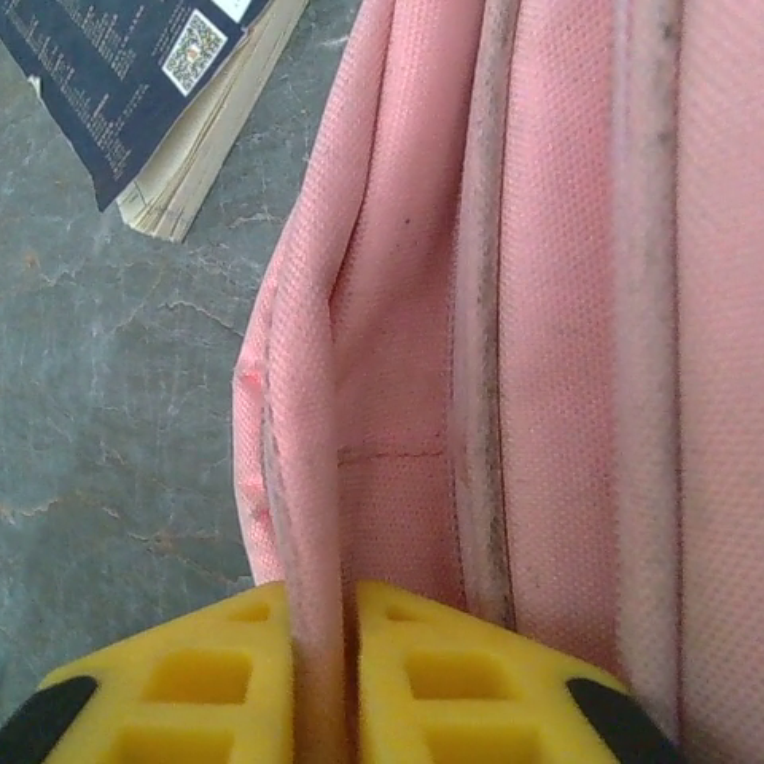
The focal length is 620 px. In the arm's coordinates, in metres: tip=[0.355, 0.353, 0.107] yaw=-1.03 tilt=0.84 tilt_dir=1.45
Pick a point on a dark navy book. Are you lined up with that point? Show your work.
Dark navy book: at (118, 67)
Where the gripper would land, going straight down: (553, 521)
Offset right in the picture ≈ -0.164 m
Offset up in the picture ≈ 0.162 m
Picture right, in the arm's axes = (cos(yaw), sin(yaw)) = (cos(-1.03), sin(-1.03)) = (0.515, -0.857)
Picture up, in the arm's axes = (-sin(yaw), cos(yaw)) = (0.857, 0.515)
Move = offset right × picture right + offset up × picture up = -0.164 × (0.515, -0.857) + 0.162 × (0.857, 0.515) = (0.054, 0.224) m
New position = tip + move = (0.355, 0.353) + (0.054, 0.224) = (0.409, 0.577) m
Length of the move = √(0.054² + 0.224²) = 0.230 m
Lined up (within 0.02 m)? 0.230 ≥ 0.02, so no
